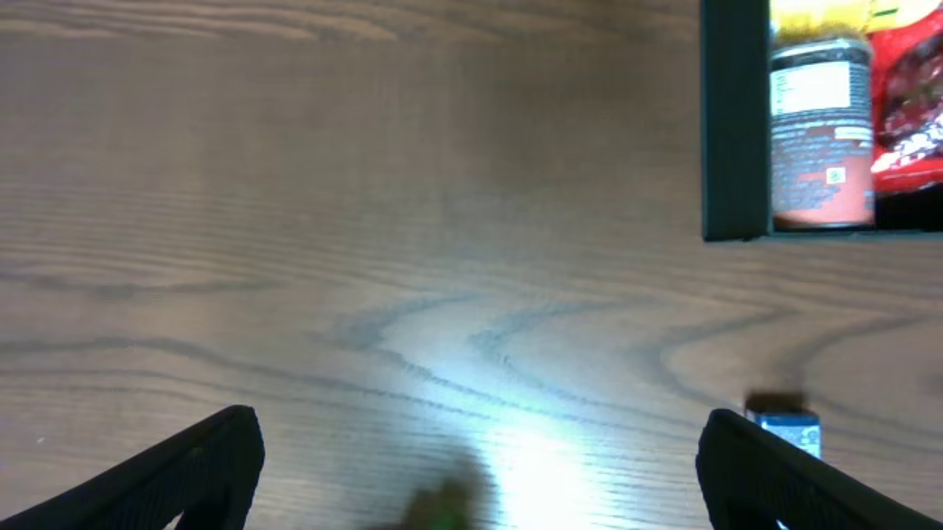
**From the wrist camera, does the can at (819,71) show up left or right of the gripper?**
Right.

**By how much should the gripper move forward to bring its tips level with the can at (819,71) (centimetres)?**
20.7 cm.

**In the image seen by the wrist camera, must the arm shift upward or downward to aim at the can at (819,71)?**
Up.

